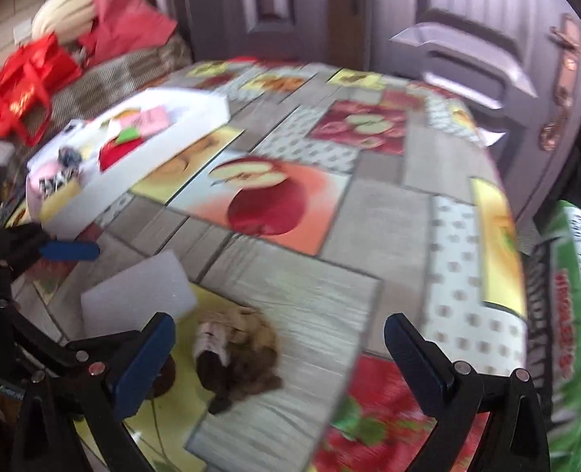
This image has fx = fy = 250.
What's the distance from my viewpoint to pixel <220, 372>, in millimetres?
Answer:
117
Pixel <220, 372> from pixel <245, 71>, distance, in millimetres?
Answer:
635
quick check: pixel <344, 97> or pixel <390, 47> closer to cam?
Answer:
pixel <344, 97>
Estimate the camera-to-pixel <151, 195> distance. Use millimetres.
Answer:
239
